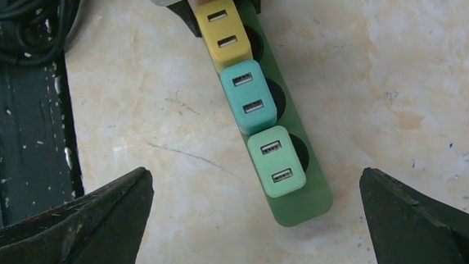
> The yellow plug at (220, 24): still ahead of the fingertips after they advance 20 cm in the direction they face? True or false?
false
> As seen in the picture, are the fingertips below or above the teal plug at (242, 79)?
below
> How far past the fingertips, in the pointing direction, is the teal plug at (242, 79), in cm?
8.4 cm
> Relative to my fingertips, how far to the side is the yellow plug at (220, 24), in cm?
2.5 cm left
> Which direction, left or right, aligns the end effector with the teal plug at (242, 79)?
left
